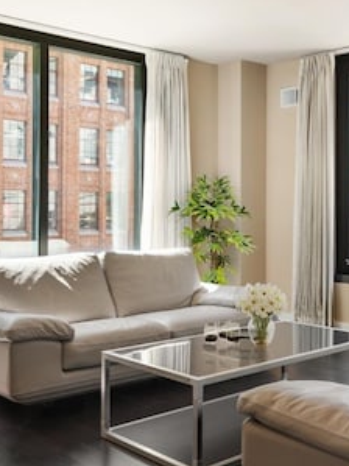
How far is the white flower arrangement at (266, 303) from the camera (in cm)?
364.4
